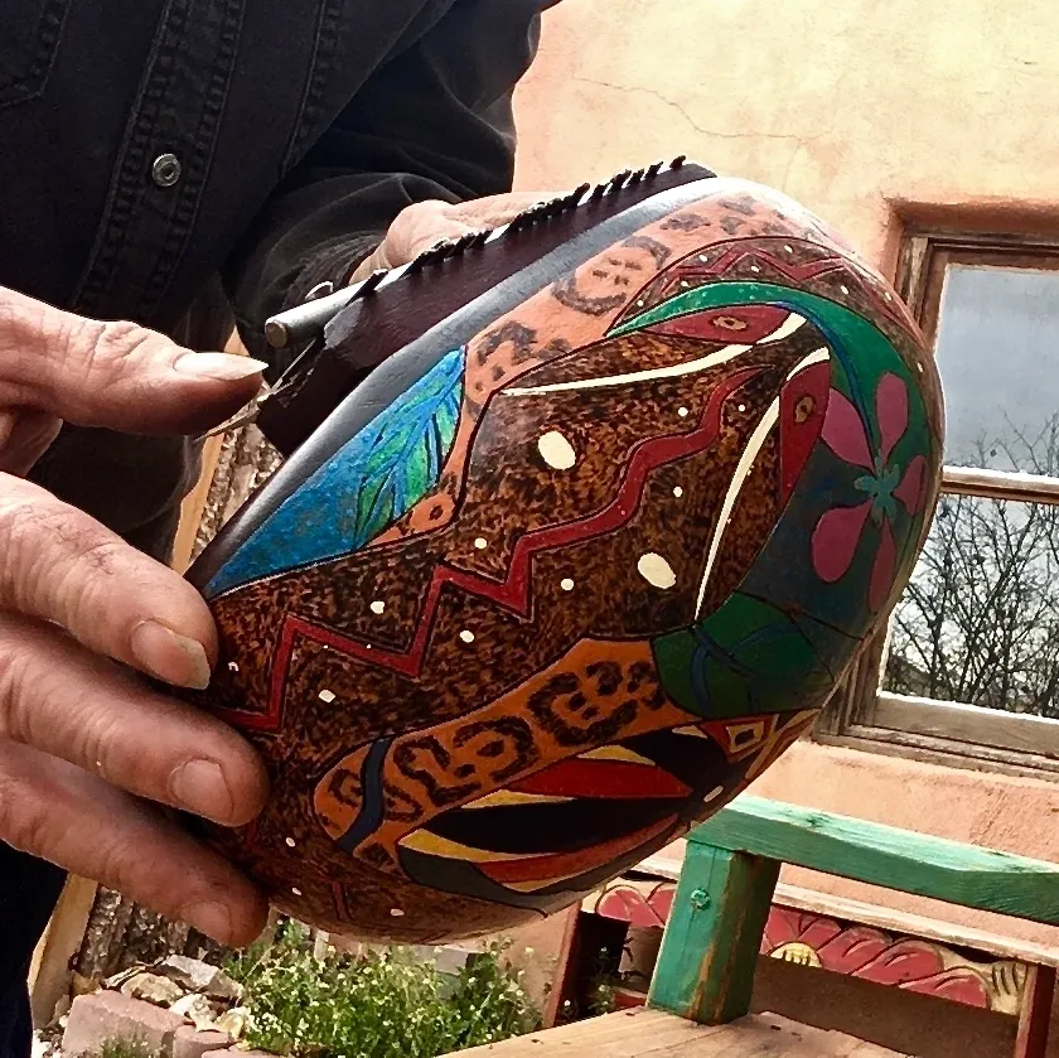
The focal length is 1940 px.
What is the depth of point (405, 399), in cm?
42.9
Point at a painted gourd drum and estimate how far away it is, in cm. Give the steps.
Location: (569, 549)
Edge pixels: (272, 895), (840, 240)
Size in pixels = √((840 - 272)² + (895 - 240)²) = 867 px
True size ≈ 19.0 cm
Depth = focal length · true size / size in pixels = 1940 · 19.0 / 867 = 42.5 cm
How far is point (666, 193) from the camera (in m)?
0.464
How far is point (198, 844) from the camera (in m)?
0.451
